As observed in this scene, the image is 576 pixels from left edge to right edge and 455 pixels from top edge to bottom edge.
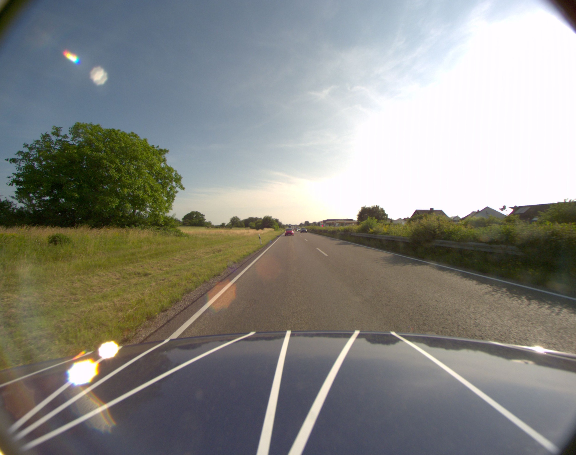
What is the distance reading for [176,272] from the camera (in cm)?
818

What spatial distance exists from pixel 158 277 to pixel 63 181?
16515mm

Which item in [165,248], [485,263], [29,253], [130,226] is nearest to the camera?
[485,263]

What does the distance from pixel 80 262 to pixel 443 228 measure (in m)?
16.0

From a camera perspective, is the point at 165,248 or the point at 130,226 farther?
the point at 130,226

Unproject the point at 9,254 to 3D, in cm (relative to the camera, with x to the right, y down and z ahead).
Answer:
(-1102, 98, 797)

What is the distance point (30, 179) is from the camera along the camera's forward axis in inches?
584

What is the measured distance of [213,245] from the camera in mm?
19050

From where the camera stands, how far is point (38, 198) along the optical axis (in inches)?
651

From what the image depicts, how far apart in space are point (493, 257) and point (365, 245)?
9059mm

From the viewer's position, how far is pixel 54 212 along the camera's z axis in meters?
18.3

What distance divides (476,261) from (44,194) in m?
28.7

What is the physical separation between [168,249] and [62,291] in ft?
25.0

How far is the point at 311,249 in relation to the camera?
581 inches

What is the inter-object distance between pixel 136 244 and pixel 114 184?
34.8ft

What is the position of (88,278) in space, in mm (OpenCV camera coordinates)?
(-6940, 1702, 7001)

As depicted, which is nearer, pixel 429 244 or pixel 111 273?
pixel 111 273

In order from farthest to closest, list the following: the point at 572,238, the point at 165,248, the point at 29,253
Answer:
the point at 165,248
the point at 29,253
the point at 572,238

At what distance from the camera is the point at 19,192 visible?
659 inches

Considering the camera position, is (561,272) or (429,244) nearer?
(561,272)

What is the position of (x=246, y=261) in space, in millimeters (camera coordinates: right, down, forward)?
(-2281, 1712, 10804)

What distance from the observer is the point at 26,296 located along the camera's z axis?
204 inches

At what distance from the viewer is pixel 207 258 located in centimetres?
1253
